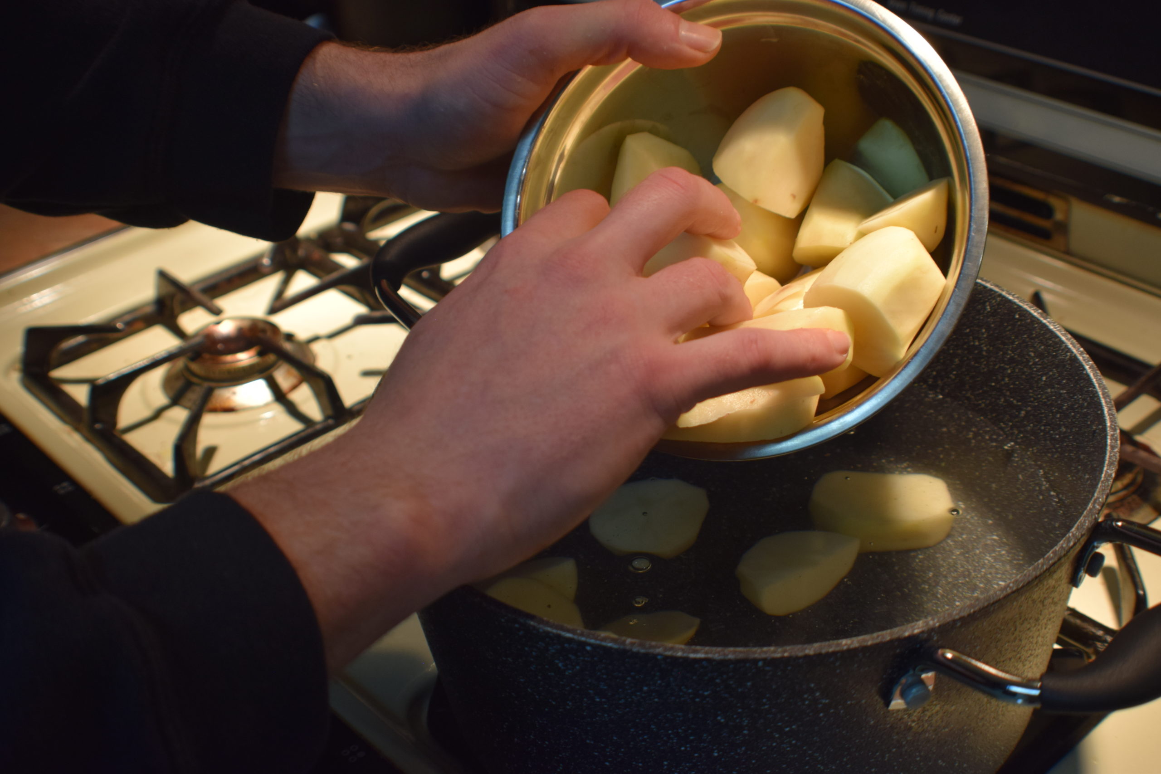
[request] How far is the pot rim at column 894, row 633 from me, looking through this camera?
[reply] 40cm.
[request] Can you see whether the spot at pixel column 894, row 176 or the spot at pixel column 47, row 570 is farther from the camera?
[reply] The spot at pixel column 894, row 176.
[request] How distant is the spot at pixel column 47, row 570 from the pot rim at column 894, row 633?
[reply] 30cm.
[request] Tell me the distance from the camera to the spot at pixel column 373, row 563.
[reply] 40cm.
